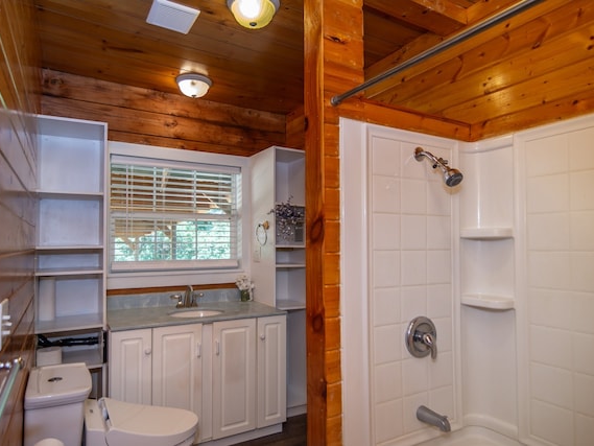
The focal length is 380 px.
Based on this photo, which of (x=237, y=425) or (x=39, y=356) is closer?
(x=39, y=356)

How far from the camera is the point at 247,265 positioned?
3.19 metres

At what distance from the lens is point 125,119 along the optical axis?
2.84 metres

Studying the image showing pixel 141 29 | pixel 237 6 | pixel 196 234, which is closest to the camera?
pixel 237 6

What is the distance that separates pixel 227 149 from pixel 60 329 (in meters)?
1.83

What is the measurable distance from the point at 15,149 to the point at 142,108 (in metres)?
2.01

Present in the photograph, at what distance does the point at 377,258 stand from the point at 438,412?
30.5 inches

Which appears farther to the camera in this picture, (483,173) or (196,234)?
(196,234)

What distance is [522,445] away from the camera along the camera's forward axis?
1.67 metres

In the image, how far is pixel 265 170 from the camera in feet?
9.83

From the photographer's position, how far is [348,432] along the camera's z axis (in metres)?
1.43

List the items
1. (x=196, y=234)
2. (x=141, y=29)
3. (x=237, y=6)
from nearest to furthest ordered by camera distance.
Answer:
1. (x=237, y=6)
2. (x=141, y=29)
3. (x=196, y=234)

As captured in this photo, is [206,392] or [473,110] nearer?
[473,110]

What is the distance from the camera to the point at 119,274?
270 centimetres

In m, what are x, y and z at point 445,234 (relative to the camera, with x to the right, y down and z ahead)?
(0.69, 0.05, 1.80)

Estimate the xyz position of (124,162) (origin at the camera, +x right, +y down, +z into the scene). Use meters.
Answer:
(-1.28, -0.45, 2.78)

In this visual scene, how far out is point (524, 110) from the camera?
178 centimetres

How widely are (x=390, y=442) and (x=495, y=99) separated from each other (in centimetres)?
165

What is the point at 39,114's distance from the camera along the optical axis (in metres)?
2.22

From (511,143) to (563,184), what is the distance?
0.29 meters

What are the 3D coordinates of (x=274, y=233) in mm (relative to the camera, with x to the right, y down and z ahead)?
(-176, 79, 2867)

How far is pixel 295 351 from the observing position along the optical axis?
3163 millimetres

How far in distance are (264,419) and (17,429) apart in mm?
1647
